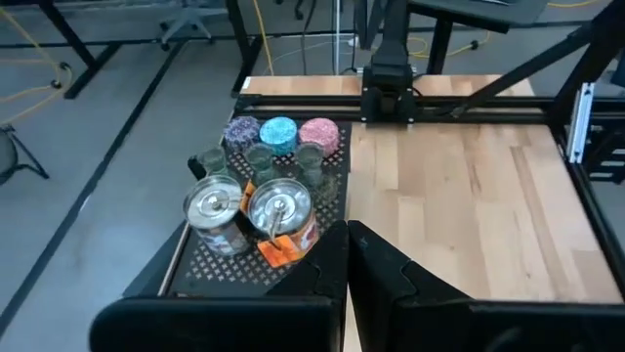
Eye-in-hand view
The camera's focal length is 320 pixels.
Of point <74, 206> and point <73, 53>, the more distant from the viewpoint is point <73, 53>.
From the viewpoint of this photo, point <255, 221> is 0.36 meters away.
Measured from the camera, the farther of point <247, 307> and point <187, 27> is point <187, 27>.
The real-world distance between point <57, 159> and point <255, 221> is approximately 2.28 meters.
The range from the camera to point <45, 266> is 1.54 meters.
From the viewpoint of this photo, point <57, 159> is 2.00 meters away.
